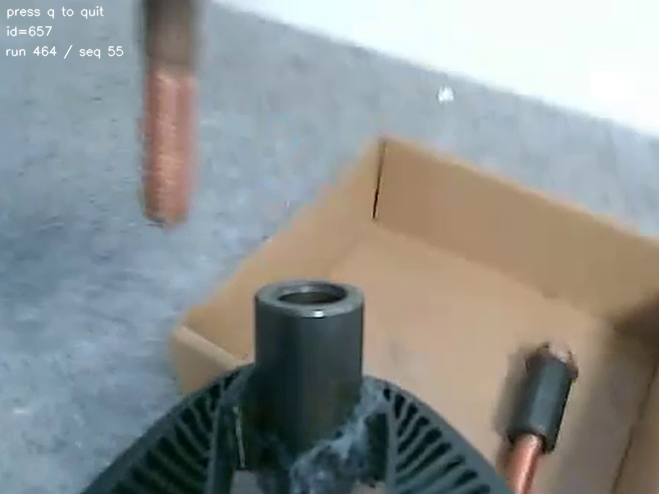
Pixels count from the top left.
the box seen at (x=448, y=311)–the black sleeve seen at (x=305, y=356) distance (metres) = 0.21
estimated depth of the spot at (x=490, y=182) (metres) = 0.30
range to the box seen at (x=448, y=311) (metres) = 0.30
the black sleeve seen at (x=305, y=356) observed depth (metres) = 0.11
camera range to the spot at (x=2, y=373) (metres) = 0.27
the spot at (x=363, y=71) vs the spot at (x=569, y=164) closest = spot at (x=569, y=164)
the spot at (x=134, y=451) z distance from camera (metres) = 0.10
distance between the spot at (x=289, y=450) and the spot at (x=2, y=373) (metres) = 0.20
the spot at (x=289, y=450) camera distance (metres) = 0.11
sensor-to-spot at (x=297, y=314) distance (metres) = 0.10
